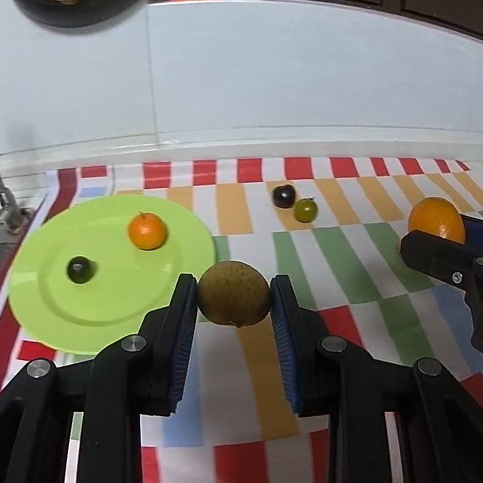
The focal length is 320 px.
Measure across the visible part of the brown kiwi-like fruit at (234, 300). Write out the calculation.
Actual size ~ 2.4 cm
Endpoints: (234, 261), (234, 326)
Size in pixels = 326 - 261 = 65 px
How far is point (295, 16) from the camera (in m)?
0.38
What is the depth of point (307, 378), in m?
0.07
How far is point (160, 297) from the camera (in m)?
0.28
